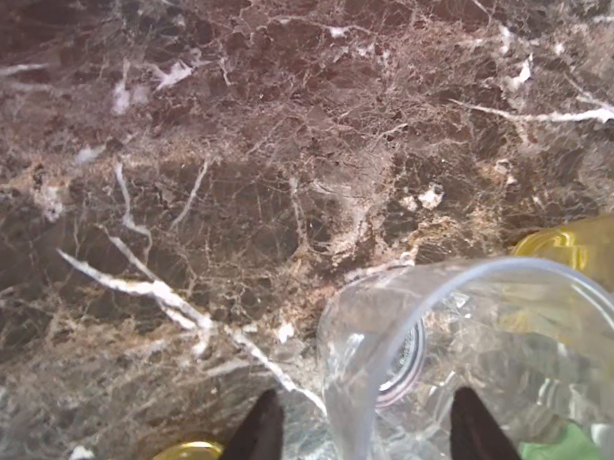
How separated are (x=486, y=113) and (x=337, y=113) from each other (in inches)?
3.90

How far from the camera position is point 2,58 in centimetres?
22.0

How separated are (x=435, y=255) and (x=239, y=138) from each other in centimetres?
12.9

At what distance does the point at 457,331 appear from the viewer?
0.239m

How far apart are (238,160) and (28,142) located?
0.099m

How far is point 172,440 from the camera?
0.221m

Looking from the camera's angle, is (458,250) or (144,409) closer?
(144,409)

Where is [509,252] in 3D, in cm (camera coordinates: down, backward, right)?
(1.3, -24.6, 12.7)

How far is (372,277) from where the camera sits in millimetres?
232

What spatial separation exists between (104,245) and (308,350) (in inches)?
4.47

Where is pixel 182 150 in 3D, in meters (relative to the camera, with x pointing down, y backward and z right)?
(-0.041, -0.228, -0.065)

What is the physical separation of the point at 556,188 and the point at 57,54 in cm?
30.0

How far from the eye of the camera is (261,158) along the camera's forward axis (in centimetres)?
23.2

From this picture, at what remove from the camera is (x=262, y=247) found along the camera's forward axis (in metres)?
0.230

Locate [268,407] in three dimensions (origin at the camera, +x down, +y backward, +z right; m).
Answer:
(0.034, -0.093, -0.007)

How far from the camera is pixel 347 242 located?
235 mm

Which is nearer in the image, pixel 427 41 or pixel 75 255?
pixel 75 255

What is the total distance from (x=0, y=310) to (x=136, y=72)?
0.401ft

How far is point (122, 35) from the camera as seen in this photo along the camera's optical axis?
22.7 cm

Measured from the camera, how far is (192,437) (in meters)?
0.222
